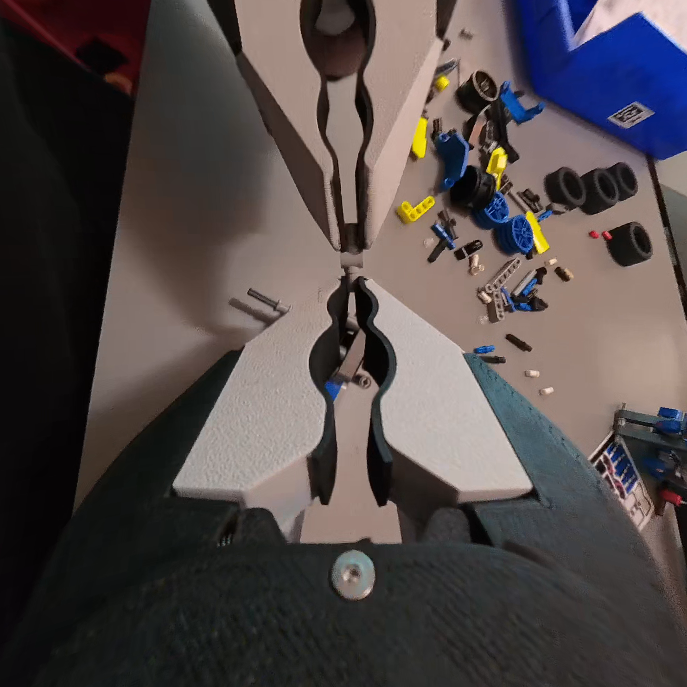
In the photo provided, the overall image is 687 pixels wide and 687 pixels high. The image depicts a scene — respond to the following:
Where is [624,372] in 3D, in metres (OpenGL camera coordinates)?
(0.272, -0.026, -0.358)

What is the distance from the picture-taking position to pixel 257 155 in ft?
0.732

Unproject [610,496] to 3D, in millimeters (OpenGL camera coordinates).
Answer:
(45, -25, -64)

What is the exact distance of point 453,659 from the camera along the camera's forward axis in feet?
0.149

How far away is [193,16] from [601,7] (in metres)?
0.400

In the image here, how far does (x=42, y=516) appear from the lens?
15.5 cm

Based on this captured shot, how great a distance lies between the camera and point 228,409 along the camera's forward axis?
0.081 m

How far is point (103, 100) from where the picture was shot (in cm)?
21.4

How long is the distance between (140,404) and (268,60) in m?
0.151

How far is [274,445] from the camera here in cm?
7.3

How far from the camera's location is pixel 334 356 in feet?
0.358

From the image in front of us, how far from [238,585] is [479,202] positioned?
0.965ft

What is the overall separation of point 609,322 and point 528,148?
0.627ft

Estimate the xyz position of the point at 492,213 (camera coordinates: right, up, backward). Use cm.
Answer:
(12.2, 10.8, -29.4)

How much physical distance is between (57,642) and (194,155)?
217 mm

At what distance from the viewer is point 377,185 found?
11.5cm

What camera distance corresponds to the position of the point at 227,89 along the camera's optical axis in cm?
22.0

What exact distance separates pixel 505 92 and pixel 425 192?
0.567 feet
